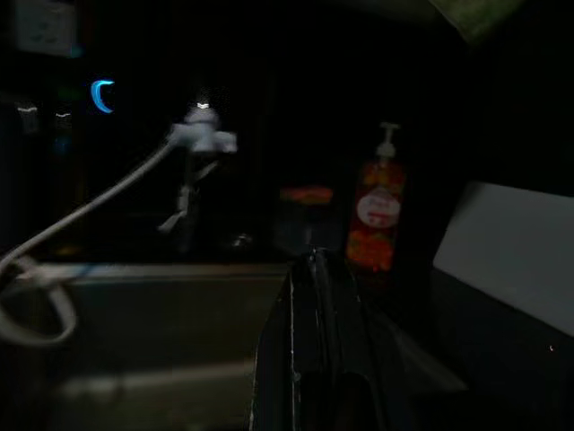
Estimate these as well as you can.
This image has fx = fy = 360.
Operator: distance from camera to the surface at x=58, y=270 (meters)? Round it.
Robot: Somewhere near 0.55 m.
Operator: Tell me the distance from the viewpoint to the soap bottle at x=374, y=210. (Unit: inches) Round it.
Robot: Estimated at 25 in.
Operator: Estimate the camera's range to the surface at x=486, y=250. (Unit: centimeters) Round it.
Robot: Estimated at 64 cm.
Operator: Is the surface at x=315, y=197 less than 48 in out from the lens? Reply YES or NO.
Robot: YES
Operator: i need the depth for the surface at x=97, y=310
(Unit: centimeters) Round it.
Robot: Close to 57 cm.
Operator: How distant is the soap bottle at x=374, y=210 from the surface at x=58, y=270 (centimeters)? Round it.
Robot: Approximately 53 cm.
